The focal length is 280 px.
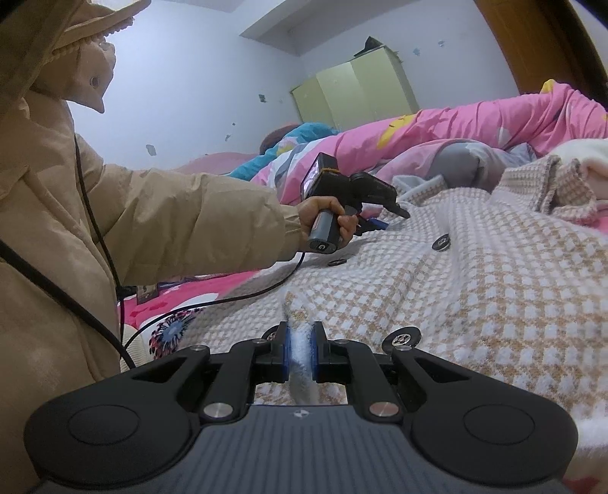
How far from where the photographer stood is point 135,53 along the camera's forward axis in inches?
51.38

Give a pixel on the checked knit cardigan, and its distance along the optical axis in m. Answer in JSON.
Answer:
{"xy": [436, 288], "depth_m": 0.216}

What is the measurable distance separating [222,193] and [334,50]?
2.999m

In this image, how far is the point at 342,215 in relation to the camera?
415mm

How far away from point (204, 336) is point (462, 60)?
2833 mm

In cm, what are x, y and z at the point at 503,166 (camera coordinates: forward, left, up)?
(46.6, -42.3, 19.6)

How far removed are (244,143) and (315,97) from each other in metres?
0.897

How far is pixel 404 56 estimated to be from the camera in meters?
2.074

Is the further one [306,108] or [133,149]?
[306,108]

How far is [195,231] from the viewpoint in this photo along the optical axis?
327 millimetres

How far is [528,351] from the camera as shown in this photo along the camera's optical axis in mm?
98

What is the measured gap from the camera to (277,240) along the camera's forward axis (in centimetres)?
38.7

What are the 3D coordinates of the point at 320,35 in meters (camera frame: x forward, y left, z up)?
(2.409, -0.190, 2.468)

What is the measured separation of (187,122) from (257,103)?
75.0cm

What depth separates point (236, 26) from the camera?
200.1 cm

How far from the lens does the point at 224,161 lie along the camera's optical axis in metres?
1.808

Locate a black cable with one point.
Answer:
(213, 303)

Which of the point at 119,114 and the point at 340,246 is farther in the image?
the point at 119,114

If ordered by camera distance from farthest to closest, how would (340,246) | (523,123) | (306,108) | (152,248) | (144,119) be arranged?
1. (306,108)
2. (144,119)
3. (523,123)
4. (340,246)
5. (152,248)
